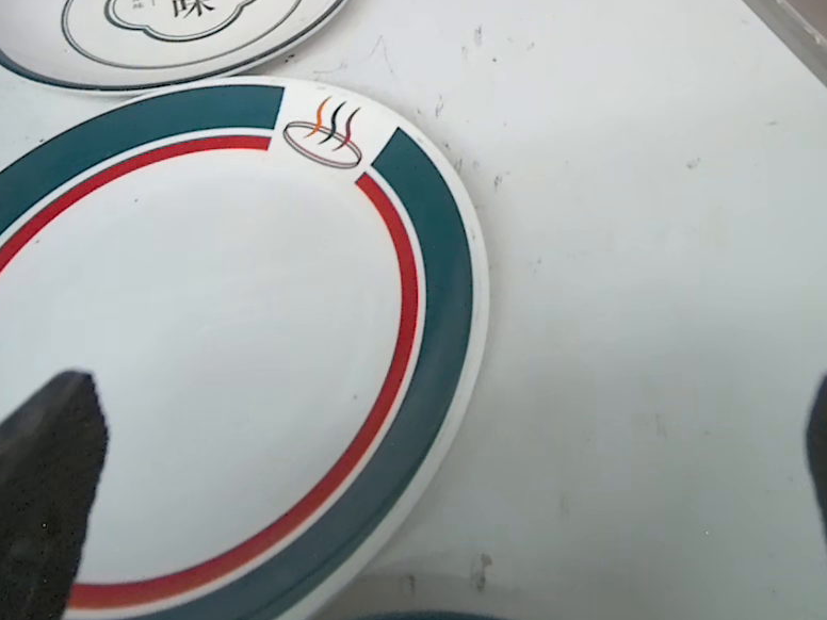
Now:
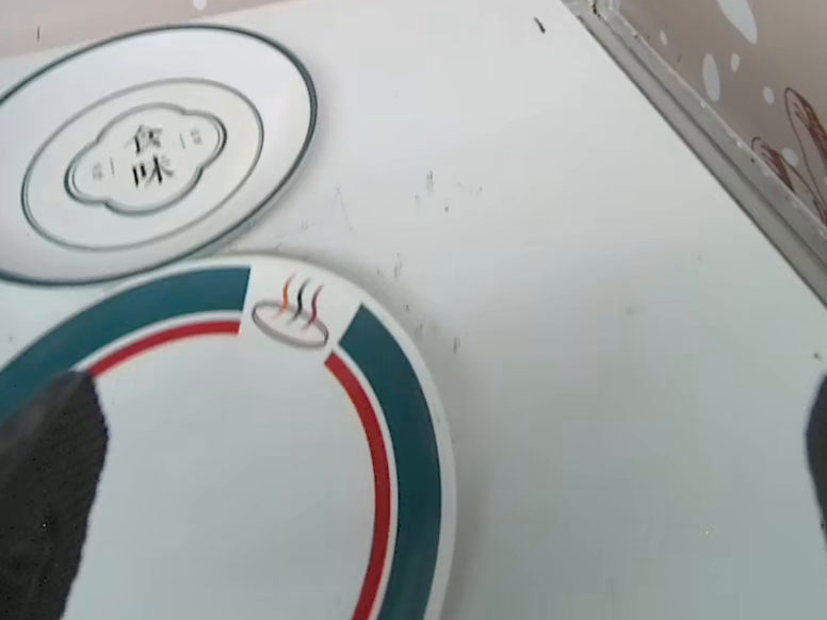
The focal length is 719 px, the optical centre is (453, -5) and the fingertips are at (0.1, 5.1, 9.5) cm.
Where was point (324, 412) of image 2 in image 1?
[352, 230]
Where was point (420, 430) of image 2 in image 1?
[455, 255]
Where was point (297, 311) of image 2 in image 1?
[331, 132]
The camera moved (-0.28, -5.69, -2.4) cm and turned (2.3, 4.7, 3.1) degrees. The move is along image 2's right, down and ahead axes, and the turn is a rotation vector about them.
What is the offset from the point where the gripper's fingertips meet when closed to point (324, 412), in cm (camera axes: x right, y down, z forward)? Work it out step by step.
In image 1: (352, 230)
Lens distortion: small, but non-square pixels can throw off triangulation
Estimated depth ~ 27.4 cm
Right of the camera ~ -4.9 cm
Down from the camera ~ 14.9 cm
Offset = (right, down, depth) - fingertips = (-4.9, 14.9, 27.4) - (0.1, 5.1, 9.5) = (-5.0, 9.8, 17.9) cm
Would closing now pinch that exact spot? no
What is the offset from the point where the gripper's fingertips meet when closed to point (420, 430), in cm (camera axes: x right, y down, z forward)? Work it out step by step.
In image 1: (455, 255)
Lens distortion: small, but non-square pixels can throw off triangulation
Estimated depth ~ 25.4 cm
Right of the camera ~ -1.2 cm
Down from the camera ~ 14.4 cm
Offset = (right, down, depth) - fingertips = (-1.2, 14.4, 25.4) - (0.1, 5.1, 9.5) = (-1.3, 9.3, 15.9) cm
Would closing now pinch that exact spot? no
